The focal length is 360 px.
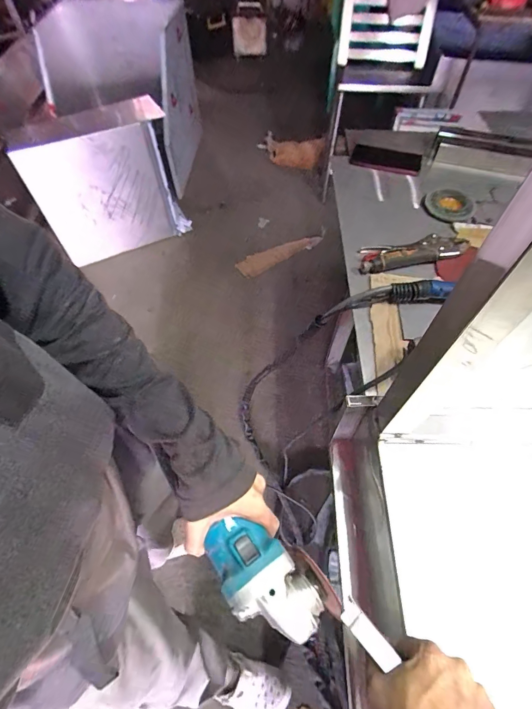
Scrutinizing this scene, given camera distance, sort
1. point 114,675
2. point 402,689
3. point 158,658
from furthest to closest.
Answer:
point 158,658
point 114,675
point 402,689

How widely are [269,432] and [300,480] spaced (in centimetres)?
20.2

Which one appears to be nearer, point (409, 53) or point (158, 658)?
point (158, 658)

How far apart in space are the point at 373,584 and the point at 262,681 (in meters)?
0.66

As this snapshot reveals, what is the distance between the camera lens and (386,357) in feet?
1.86

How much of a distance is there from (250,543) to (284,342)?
3.829 feet

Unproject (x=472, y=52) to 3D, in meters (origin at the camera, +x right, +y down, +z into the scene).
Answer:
(0.847, -1.240, 1.471)

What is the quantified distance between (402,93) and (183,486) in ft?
5.86

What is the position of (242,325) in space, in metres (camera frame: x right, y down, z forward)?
(-0.107, -0.134, 1.636)

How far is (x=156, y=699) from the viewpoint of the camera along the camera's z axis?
0.59 m

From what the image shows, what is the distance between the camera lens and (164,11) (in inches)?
75.52

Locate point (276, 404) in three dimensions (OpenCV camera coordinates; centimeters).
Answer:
(4.2, 19.3, 138.9)

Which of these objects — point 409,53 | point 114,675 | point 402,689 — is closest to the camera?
point 402,689

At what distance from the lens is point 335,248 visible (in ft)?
5.77

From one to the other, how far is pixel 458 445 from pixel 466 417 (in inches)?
1.45

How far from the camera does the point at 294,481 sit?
124.9 cm

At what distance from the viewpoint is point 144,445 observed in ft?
1.72

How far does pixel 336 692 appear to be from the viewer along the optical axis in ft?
3.04

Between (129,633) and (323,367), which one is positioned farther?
(323,367)

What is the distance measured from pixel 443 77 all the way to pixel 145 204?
141.3 centimetres

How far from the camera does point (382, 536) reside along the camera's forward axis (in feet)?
1.65

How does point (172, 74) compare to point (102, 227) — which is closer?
point (102, 227)

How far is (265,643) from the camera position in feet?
3.25
